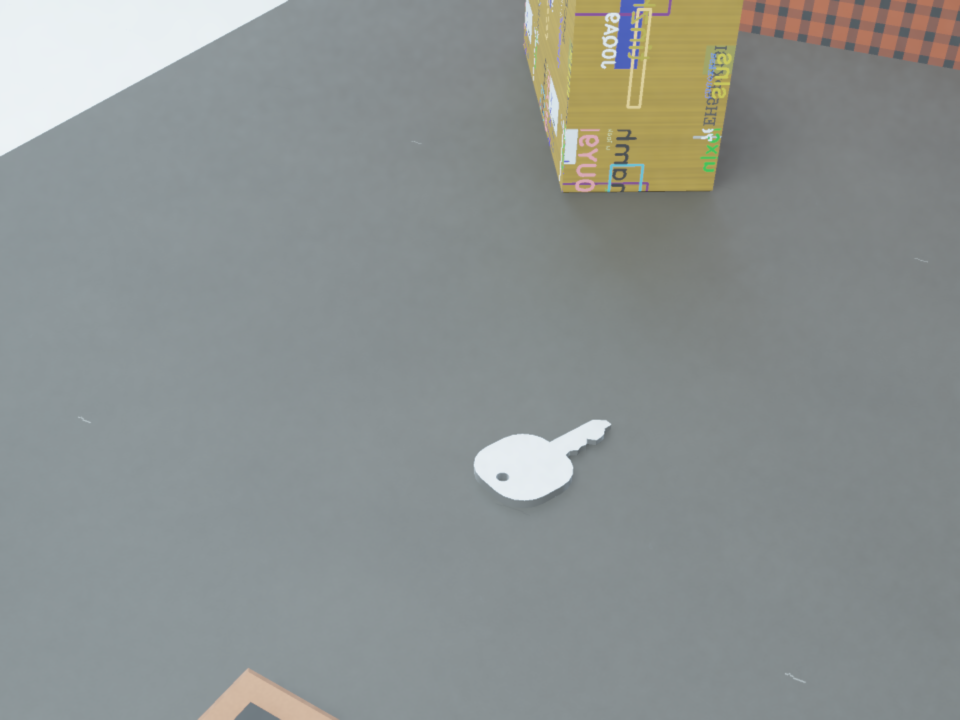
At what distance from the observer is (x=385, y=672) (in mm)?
279

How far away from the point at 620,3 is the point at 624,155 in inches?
2.52

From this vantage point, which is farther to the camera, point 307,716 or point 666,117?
point 666,117

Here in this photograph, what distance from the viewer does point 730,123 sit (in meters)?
0.541

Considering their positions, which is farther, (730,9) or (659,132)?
(659,132)

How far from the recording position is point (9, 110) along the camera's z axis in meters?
2.022

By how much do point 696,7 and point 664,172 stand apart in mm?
70

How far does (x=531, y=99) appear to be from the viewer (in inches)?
21.95

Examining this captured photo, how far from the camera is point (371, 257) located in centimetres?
43.5

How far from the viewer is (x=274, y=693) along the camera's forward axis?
0.256m

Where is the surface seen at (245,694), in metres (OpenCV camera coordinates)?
(-0.053, 0.075, 0.256)

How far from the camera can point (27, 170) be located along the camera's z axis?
0.485 metres

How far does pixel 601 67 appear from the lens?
1.469 feet

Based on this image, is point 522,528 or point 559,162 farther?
point 559,162

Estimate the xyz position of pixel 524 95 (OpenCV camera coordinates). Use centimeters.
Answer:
(2.2, -13.0, 56.1)

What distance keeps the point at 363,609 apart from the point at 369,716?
0.108 feet

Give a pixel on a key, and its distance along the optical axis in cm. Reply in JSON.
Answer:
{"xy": [533, 465], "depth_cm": 33.6}

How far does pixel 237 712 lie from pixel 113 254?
0.232m
